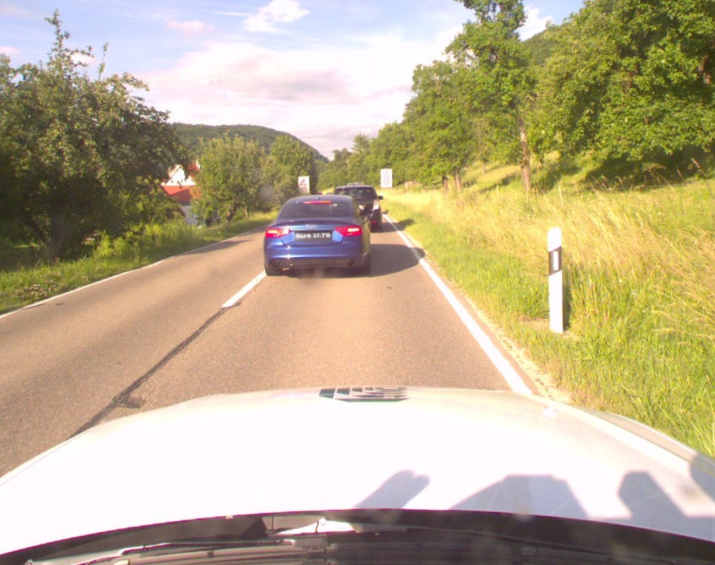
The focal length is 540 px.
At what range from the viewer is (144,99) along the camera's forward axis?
56.3 feet

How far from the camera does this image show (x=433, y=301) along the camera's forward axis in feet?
23.8

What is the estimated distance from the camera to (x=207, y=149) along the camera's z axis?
36.0 m

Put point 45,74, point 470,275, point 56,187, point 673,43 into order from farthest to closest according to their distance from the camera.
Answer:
point 56,187 → point 45,74 → point 673,43 → point 470,275

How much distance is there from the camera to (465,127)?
99.9ft

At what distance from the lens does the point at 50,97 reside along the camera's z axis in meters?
14.9

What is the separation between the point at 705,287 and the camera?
18.7 ft

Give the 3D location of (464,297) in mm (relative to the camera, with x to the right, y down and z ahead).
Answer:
(1426, 173, 7291)

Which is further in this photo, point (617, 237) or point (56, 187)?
point (56, 187)

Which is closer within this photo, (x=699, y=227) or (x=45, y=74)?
(x=699, y=227)

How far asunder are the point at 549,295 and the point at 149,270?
8086 millimetres

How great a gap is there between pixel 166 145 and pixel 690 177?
16.3m

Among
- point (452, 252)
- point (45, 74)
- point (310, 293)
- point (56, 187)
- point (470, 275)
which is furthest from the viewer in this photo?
point (56, 187)

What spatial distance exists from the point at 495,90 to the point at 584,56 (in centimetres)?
403

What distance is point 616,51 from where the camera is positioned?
540 inches

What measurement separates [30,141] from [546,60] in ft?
53.9

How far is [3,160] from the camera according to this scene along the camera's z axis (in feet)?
39.2

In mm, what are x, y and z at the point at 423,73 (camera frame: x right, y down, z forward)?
(4330, -13386, 33245)

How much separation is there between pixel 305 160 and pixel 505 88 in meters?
51.3

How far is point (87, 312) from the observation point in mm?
7076

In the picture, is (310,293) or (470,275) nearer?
(310,293)

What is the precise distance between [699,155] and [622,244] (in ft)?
38.1

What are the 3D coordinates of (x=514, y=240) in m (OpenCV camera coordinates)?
(3.13, -0.84, 10.72)
